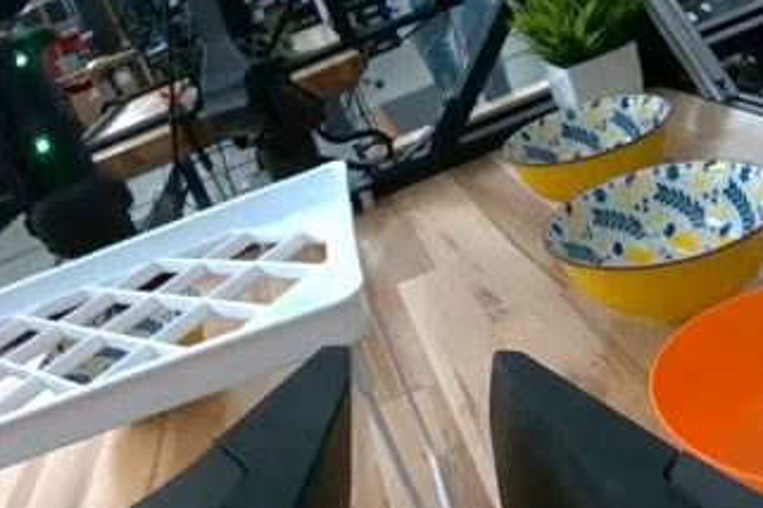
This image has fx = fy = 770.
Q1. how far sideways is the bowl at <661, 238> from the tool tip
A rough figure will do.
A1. 17 cm to the right.

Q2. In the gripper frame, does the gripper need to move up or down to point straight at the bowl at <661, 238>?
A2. Down.

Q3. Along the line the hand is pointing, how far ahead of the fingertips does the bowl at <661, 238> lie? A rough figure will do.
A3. 34 cm.

